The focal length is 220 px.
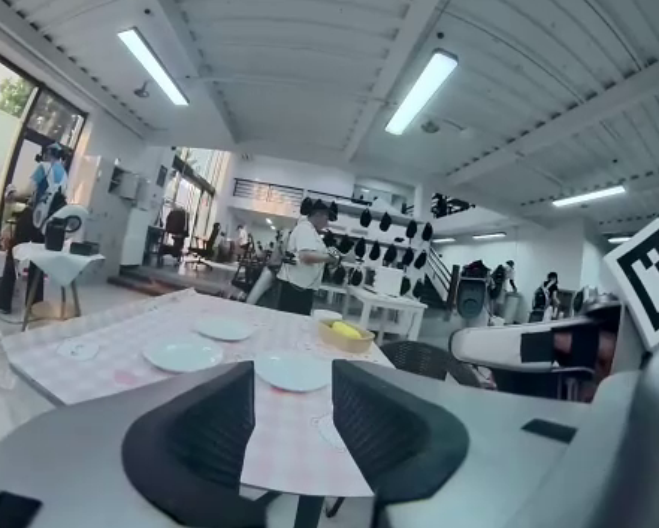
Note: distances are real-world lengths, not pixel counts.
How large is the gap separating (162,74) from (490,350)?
9.524 ft

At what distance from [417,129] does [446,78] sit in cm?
133.7

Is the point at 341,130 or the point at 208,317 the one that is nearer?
the point at 208,317

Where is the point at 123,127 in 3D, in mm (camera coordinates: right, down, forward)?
(-3328, -2271, 2422)

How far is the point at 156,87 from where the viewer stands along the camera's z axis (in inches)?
76.89

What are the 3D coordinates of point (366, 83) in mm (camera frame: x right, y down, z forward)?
(474, -1962, 2080)

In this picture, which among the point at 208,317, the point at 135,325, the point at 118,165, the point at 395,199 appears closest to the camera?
the point at 135,325

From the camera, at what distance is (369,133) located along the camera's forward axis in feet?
9.938

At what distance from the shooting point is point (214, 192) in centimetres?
426.1

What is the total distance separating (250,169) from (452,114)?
374.9cm

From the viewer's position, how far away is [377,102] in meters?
2.166

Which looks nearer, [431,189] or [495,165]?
[495,165]

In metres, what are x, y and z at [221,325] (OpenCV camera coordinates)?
(-0.306, 0.182, 0.596)

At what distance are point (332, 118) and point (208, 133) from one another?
2.218 metres

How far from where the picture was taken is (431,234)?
336.4cm

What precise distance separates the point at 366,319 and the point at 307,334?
135.4cm

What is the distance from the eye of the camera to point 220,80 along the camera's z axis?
74.05 inches

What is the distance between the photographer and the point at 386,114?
2.526 m

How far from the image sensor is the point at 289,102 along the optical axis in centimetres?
253.5

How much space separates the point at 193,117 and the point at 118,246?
7.981 feet

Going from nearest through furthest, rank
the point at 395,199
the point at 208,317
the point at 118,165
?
the point at 208,317
the point at 118,165
the point at 395,199

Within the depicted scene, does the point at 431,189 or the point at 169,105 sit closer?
the point at 169,105

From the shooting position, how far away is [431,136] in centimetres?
286.7
